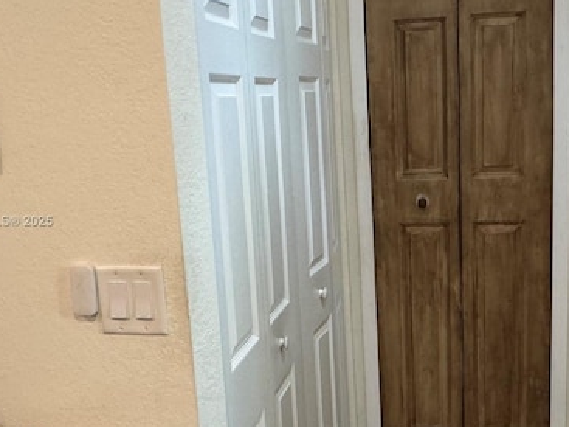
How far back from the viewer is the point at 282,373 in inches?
71.0

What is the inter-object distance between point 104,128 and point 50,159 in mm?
119

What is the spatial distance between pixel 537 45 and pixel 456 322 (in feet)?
3.61

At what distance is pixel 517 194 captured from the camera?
8.28 feet

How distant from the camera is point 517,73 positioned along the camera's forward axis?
245 centimetres

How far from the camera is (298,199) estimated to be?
197 centimetres

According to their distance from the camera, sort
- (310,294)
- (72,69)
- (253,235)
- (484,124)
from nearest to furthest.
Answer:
(72,69) → (253,235) → (310,294) → (484,124)

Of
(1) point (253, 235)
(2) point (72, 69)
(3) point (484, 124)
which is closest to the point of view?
(2) point (72, 69)

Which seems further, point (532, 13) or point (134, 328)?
point (532, 13)

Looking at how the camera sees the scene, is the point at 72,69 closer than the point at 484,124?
Yes

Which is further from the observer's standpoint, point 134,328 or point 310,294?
point 310,294

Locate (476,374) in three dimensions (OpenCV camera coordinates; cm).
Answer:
(78, 65, 270)

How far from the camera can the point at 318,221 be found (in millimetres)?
2185

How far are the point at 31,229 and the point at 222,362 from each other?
0.43 m

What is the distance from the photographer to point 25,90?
3.97ft

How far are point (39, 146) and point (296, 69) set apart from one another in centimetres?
95

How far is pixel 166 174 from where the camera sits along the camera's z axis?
1.16 m

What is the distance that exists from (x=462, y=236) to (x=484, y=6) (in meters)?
0.86

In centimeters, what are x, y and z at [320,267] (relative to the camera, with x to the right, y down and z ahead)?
(12, 17, 220)

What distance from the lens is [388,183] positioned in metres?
2.64

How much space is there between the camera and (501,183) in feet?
8.31

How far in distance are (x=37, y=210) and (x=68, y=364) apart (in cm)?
28

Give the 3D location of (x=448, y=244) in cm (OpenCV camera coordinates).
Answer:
(64, 12, 263)
